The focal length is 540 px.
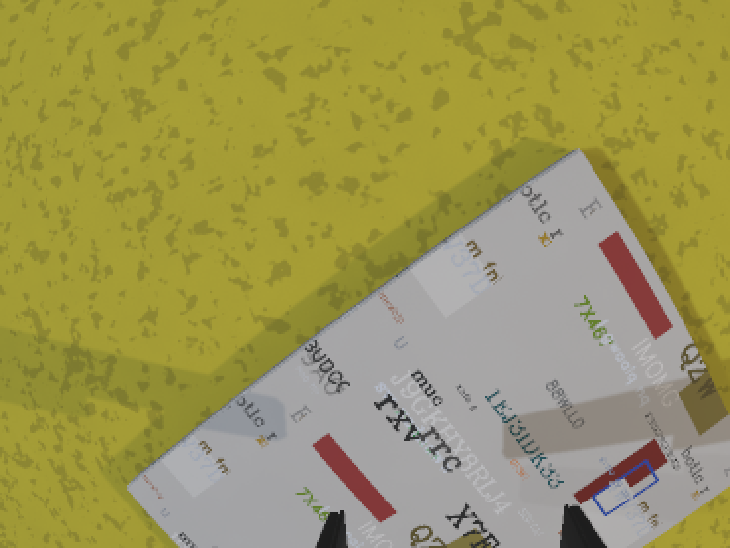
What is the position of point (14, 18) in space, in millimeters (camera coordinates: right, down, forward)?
(-174, -131, 212)

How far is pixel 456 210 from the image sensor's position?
0.203m

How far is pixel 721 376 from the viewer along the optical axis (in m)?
0.198

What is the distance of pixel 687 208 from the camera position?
0.192 metres

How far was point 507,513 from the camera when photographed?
0.672 ft

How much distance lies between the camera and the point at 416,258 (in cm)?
20.7

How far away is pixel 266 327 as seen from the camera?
21.7 centimetres

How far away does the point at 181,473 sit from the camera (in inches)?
8.59

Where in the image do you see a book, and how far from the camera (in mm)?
(457, 436), 203 mm

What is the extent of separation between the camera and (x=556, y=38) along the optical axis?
190 mm

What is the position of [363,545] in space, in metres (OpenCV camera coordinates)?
(-0.003, 0.116, 0.213)
